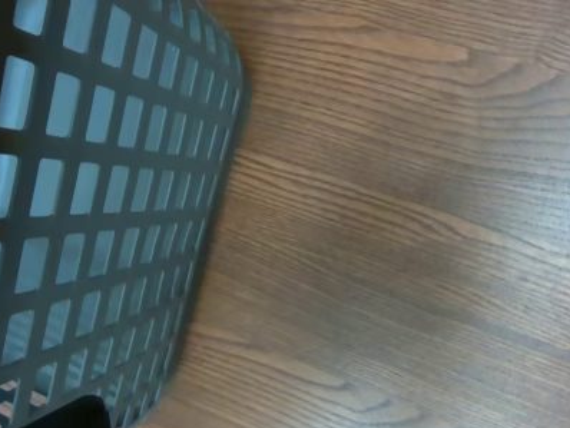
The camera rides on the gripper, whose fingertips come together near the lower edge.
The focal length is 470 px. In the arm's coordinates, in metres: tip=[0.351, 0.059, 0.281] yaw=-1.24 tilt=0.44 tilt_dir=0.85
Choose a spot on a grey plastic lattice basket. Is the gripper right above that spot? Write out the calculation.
Grey plastic lattice basket: at (46, 252)
Going straight down, the gripper lands at: (425, 273)
Gap right in the image ≈ -0.161 m
Gap up in the image ≈ 0.026 m
Image right, in the arm's axes = (cos(yaw), sin(yaw)) = (cos(-1.24), sin(-1.24)) = (0.325, -0.946)
Image up, in the arm's axes = (-sin(yaw), cos(yaw)) = (0.946, 0.325)
Move = gap right × image right + gap up × image up = -0.161 × (0.325, -0.946) + 0.026 × (0.946, 0.325) = (-0.028, 0.161) m
New position = tip + move = (0.351, 0.059) + (-0.028, 0.161) = (0.323, 0.220) m
Length of the move = √((-0.028)² + 0.161²) = 0.163 m
Lined up (within 0.02 m)? 0.163 ≥ 0.02, so no
